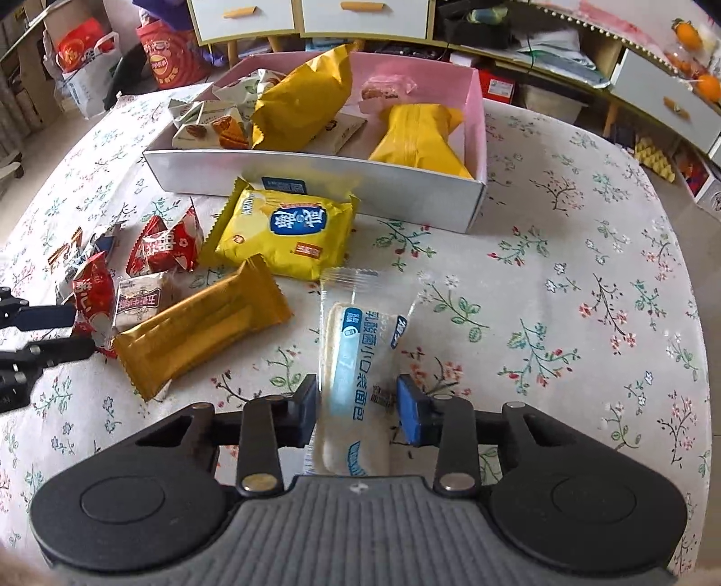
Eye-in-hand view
pixel of the white cardboard box:
<316, 180>
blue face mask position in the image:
Not in this picture.
pixel of the counter:
<563, 280>
the yellow biscuit pack at <289, 235> depth value:
181 mm.
